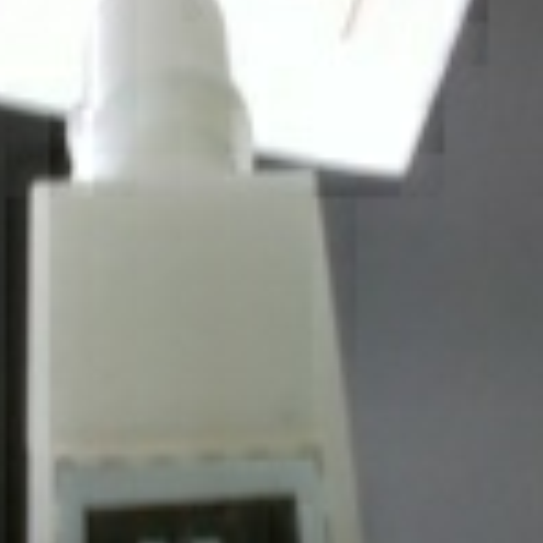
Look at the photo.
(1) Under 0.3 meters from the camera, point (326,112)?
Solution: Yep.
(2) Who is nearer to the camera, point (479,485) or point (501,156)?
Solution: Point (501,156).
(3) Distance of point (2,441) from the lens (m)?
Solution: Approximately 0.275 meters.
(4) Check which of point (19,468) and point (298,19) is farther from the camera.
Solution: Point (19,468).
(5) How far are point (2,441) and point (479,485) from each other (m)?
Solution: Approximately 0.169 meters.
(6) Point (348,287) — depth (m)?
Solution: Approximately 0.263 meters.
